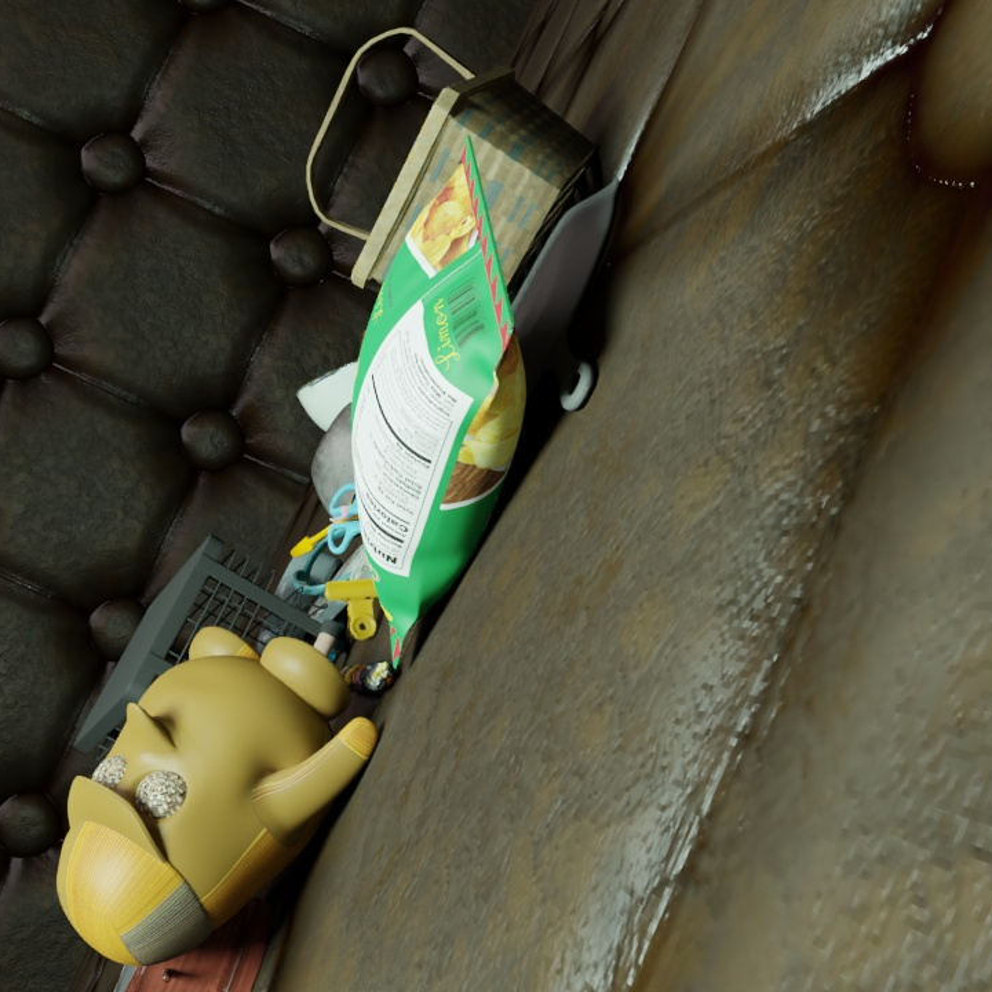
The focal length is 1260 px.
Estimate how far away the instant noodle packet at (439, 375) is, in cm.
75.0
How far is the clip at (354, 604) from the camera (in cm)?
96.9
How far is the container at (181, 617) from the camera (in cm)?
109.0
